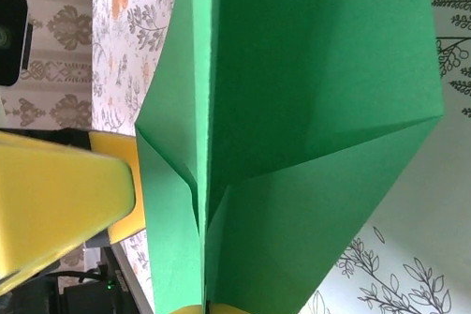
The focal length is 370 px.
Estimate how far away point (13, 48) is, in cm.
16.3
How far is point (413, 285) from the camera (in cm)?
10.5
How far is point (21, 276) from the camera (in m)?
0.10
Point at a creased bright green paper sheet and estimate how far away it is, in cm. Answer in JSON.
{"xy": [294, 98], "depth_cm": 8.6}
